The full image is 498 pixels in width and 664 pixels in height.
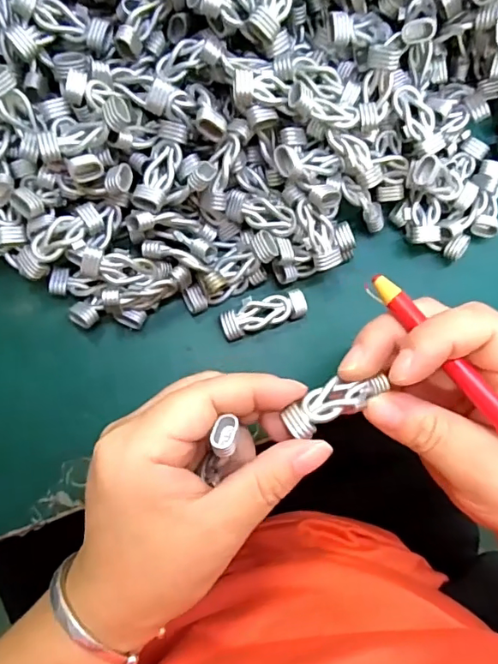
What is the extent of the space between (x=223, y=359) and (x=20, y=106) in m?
0.159

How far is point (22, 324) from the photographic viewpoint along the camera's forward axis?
0.893 ft

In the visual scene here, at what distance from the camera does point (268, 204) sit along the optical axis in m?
0.262

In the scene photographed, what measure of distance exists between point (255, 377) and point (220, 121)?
12.5 centimetres

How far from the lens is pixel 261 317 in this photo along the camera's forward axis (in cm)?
27.2

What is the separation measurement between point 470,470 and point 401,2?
23.4cm

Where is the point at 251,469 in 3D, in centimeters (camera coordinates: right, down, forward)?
(0.1, 5.3, 19.5)

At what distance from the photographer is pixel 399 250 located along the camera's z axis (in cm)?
29.0

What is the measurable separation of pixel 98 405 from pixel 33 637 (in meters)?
0.109

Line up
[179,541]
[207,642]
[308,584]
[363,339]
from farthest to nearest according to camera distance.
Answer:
[308,584] → [207,642] → [363,339] → [179,541]

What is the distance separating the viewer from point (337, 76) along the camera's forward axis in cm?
26.1

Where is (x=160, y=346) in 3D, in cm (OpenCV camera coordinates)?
(-4.7, 0.8, 27.8)

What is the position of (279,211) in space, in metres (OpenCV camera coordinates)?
(0.015, -0.061, 0.262)

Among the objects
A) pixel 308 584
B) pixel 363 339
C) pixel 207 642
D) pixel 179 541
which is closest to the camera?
pixel 179 541

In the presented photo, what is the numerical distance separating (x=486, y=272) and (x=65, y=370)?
0.789 feet

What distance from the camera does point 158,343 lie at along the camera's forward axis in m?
0.277

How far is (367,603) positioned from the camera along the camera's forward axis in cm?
25.4

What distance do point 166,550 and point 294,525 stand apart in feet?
0.534

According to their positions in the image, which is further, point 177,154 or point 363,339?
point 177,154

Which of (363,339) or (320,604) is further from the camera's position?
(320,604)

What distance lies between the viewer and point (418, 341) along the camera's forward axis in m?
0.188

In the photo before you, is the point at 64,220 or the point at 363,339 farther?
the point at 64,220

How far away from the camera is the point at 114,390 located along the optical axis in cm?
27.5
